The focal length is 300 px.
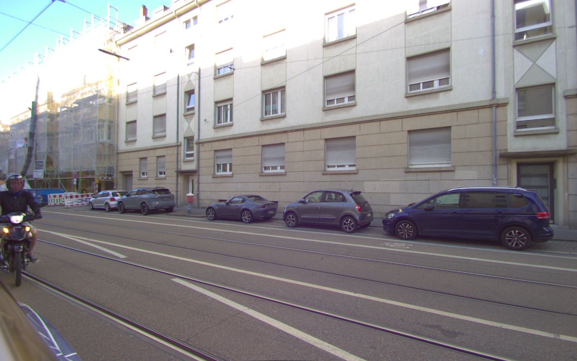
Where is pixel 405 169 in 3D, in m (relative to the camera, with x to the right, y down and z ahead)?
(5.36, -0.42, 13.26)

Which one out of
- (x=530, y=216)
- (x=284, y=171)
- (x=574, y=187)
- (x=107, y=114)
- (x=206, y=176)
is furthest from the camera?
(x=107, y=114)

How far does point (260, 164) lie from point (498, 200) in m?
12.2

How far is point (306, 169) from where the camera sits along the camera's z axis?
16070 mm

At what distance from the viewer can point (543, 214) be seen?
7653mm

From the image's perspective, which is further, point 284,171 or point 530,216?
point 284,171

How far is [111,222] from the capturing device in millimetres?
13775

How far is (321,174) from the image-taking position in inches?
614

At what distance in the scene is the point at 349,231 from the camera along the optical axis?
419 inches

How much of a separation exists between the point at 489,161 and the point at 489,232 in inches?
178

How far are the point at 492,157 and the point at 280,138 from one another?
10015 millimetres

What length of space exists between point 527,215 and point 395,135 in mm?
6595

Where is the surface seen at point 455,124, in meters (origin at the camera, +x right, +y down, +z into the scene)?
(6.98, -2.18, 12.21)

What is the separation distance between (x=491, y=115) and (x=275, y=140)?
1029 cm

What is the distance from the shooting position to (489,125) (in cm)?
1159

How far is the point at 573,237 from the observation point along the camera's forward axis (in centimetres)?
888

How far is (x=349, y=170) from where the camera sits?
14639 mm

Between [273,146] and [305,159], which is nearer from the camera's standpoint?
[305,159]

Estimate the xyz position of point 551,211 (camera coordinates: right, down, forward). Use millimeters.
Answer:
(6788, 783, 7627)

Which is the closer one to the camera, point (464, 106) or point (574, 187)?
point (574, 187)

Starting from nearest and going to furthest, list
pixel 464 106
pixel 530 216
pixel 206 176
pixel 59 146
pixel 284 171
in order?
pixel 530 216, pixel 464 106, pixel 284 171, pixel 206 176, pixel 59 146

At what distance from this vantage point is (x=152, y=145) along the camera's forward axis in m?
24.3

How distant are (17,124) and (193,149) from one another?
32.0 meters
